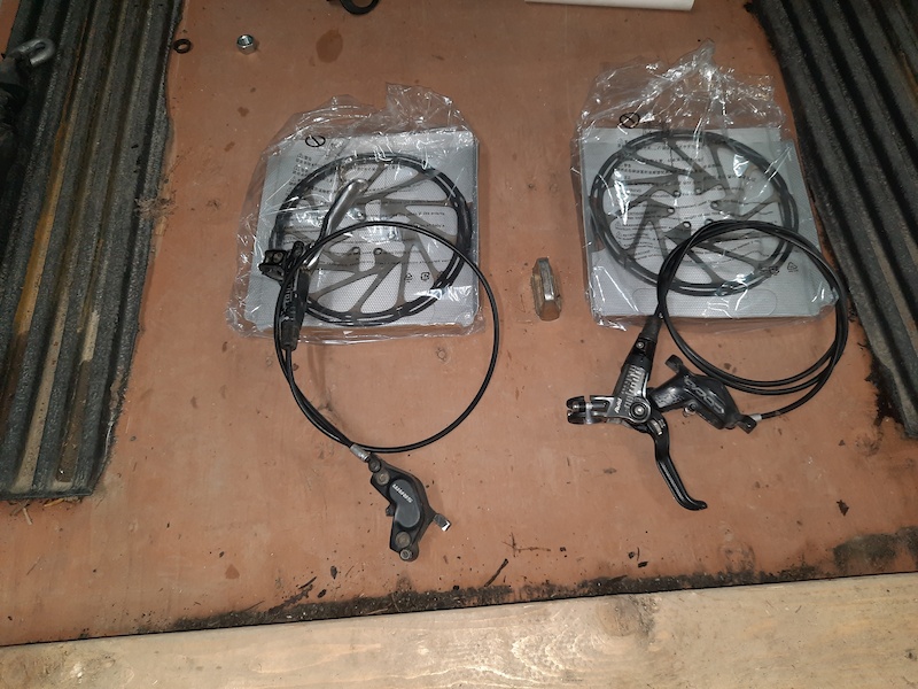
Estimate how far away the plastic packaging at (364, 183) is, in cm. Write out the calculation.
Edges: (390, 84), (390, 339)
Physical size ≈ 25.7 cm
Size in the image = 339 - 84 = 255 px
Focal length ≈ 660 px
Depth = focal length × physical size / size in the image = 660 × 25.7 / 255 = 66.5 cm
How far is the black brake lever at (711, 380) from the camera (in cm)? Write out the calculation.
Edges: (820, 251), (657, 467)
Physical size ≈ 24.1 cm
Size in the image = √((820 - 657)² + (467 - 251)²) = 271 px
Depth = focal length × physical size / size in the image = 660 × 24.1 / 271 = 58.7 cm
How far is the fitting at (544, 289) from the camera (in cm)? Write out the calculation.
Edges: (539, 258), (551, 321)
Physical size ≈ 6.1 cm
Size in the image = √((551 - 539)² + (321 - 258)²) = 64 px
Depth = focal length × physical size / size in the image = 660 × 6.1 / 64 = 62.9 cm
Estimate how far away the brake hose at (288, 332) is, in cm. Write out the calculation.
Edges: (268, 251), (449, 527)
Physical size ≈ 29.4 cm
Size in the image = √((449 - 268)² + (527 - 251)²) = 330 px
Depth = focal length × physical size / size in the image = 660 × 29.4 / 330 = 58.8 cm
